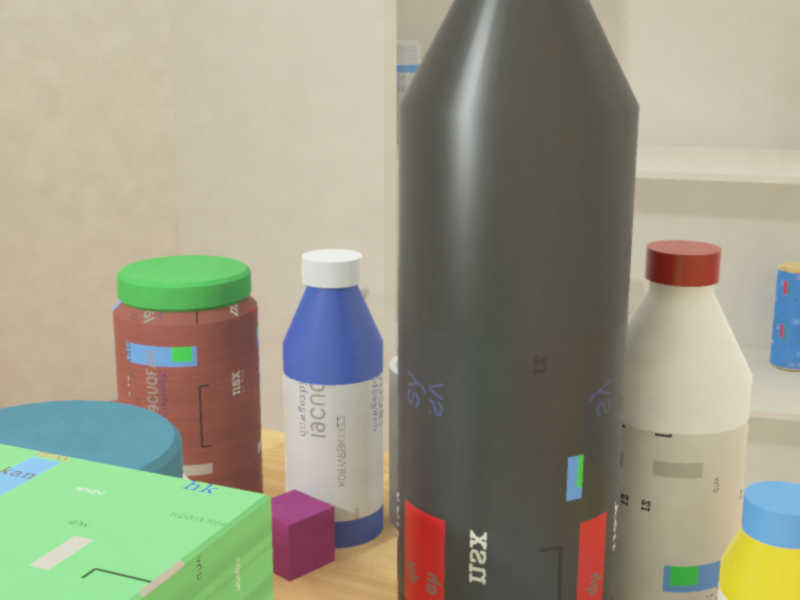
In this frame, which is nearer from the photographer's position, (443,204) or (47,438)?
(47,438)

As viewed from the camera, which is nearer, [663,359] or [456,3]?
[456,3]

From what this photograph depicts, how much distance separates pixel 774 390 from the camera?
53.64 inches

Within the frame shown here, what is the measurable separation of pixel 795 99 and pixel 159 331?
1120 millimetres

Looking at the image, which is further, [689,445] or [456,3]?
[689,445]

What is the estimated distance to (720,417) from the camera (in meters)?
0.448

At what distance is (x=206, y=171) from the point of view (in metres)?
1.330

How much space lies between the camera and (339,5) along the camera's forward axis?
3.469 ft

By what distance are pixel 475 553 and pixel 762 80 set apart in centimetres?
118.1

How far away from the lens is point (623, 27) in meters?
1.473

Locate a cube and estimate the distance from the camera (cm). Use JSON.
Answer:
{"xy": [301, 534], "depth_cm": 54.0}

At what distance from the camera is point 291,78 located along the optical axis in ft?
3.758

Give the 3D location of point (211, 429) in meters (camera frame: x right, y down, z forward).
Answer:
(-0.095, 0.065, 0.568)

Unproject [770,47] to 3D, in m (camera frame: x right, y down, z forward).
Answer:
(0.472, -0.322, 1.433)

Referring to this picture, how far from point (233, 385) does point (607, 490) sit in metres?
0.220

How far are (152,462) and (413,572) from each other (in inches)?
6.11

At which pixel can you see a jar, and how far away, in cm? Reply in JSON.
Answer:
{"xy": [195, 360], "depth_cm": 55.6}

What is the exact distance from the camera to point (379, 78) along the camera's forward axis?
1023 millimetres

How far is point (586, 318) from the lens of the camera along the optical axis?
39.6 cm
